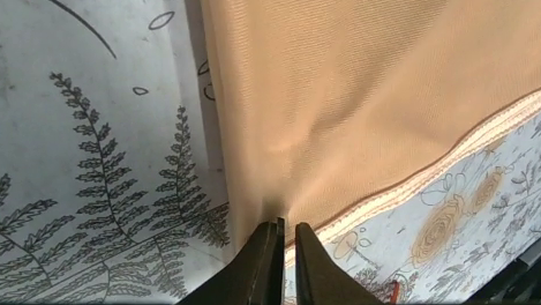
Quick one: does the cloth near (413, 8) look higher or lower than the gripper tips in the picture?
Higher.
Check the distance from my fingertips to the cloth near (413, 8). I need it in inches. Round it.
3 in.
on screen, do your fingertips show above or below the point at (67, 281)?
Above.
